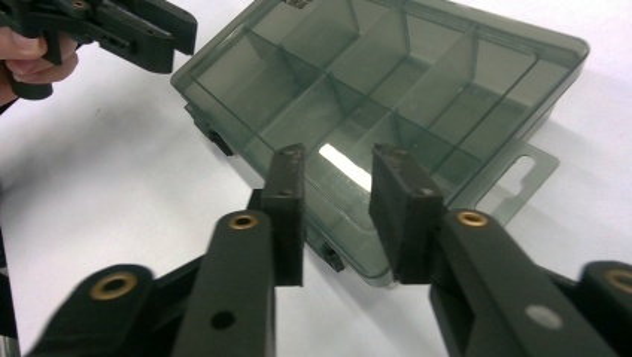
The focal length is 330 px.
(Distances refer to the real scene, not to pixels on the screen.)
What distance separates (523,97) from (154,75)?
0.318 meters

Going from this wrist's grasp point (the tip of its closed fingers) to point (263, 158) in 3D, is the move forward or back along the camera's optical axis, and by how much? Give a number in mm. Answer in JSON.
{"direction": "forward", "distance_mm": 52}

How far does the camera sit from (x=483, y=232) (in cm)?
7.1

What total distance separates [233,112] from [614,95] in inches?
7.94

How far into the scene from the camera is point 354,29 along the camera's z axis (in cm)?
23.9

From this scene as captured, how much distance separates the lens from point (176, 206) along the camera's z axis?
0.758ft

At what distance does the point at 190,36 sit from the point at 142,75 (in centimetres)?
16.6

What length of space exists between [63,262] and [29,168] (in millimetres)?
144

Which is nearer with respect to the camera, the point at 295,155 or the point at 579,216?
the point at 295,155

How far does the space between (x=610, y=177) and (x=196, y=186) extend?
0.781 ft

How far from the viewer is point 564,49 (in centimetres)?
14.0

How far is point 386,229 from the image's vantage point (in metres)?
0.095

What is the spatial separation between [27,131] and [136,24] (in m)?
0.296

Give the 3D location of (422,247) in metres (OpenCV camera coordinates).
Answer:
(0.028, 0.018, 0.083)

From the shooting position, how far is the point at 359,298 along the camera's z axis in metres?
0.161

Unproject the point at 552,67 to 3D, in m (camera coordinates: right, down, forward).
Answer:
(0.107, -0.050, 0.145)

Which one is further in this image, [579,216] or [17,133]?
[17,133]

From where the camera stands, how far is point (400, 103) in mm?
156

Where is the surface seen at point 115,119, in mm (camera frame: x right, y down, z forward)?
(-192, -57, 309)

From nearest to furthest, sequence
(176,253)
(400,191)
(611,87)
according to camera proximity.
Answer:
(400,191), (611,87), (176,253)

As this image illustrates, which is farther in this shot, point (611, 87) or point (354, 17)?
point (354, 17)

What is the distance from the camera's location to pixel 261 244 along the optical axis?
0.067m

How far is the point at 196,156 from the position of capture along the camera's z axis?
0.813 ft

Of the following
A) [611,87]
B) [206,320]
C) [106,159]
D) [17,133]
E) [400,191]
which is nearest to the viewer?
[206,320]

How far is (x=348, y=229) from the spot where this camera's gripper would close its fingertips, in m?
0.024

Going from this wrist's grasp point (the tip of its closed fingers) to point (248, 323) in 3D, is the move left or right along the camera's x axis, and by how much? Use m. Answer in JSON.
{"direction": "left", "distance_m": 0.019}

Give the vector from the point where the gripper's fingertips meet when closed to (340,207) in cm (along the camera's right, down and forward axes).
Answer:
(0.2, 0.6, 2.5)
